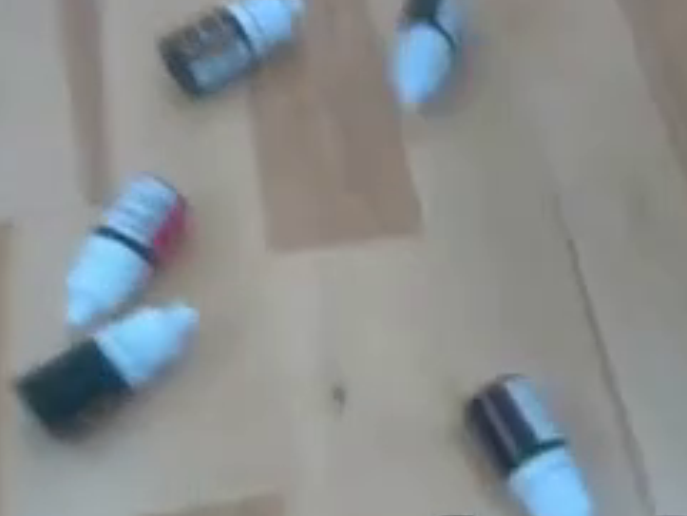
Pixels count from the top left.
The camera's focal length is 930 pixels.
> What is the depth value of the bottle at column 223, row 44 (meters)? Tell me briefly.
The z-distance from the camera to the bottle at column 223, row 44 is 0.290 meters.
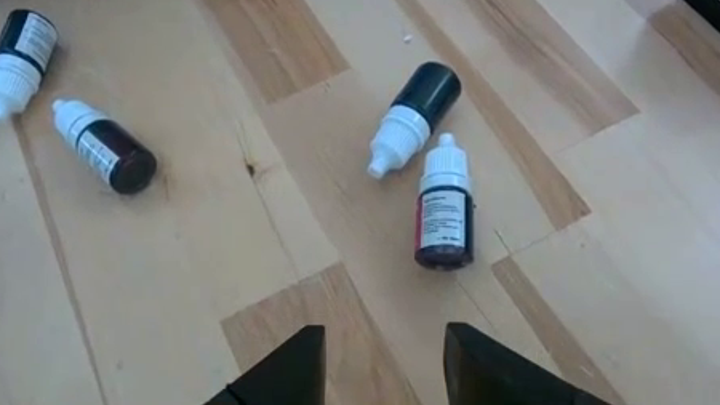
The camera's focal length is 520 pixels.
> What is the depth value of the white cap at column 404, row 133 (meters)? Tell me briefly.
The z-distance from the camera to the white cap at column 404, row 133 is 0.181 meters.
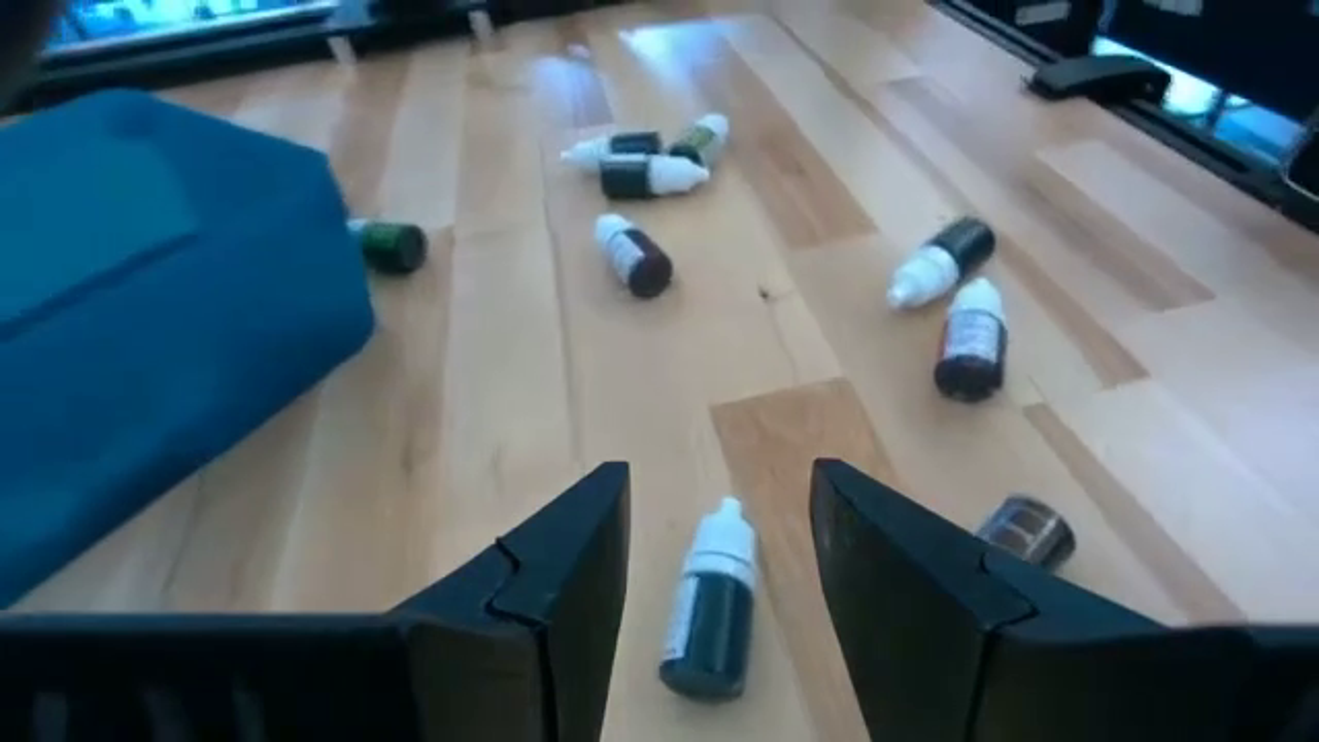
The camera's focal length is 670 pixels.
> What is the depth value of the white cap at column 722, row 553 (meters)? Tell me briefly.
The z-distance from the camera to the white cap at column 722, row 553 is 0.157 meters.
